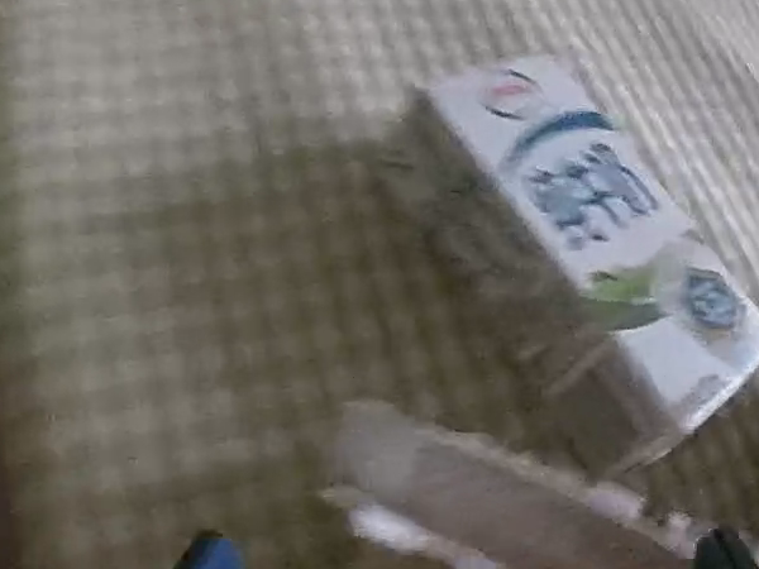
To fit around the milk carton, the fingers should spread 59 millimeters.
The longest side of the milk carton is approximately 108 millimeters.
From the viewpoint of this photo, the milk carton is 183 millimeters away.
